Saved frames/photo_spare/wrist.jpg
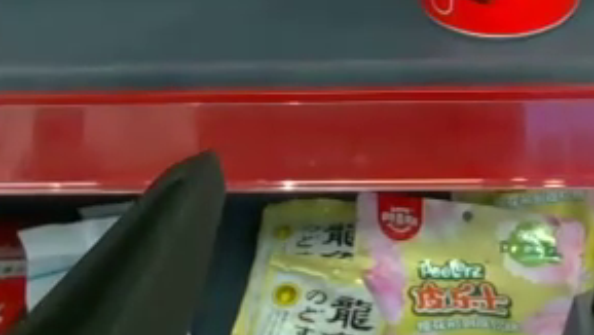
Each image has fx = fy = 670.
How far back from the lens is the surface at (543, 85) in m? 0.234
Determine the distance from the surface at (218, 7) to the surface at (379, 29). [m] 0.071
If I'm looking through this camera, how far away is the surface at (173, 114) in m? 0.260
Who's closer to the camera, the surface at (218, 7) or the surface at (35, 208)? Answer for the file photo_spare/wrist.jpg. surface at (218, 7)
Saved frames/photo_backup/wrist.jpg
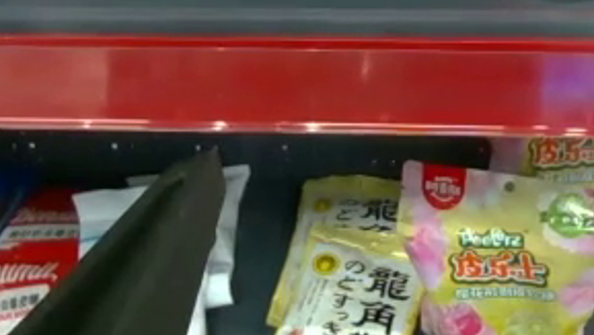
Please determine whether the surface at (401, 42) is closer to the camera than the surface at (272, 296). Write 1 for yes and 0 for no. 1
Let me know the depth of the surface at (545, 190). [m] 0.492
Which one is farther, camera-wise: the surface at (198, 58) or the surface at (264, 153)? surface at (264, 153)
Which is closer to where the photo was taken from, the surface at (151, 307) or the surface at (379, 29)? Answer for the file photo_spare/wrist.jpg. surface at (151, 307)
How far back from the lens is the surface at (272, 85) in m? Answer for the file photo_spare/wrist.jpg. 0.253
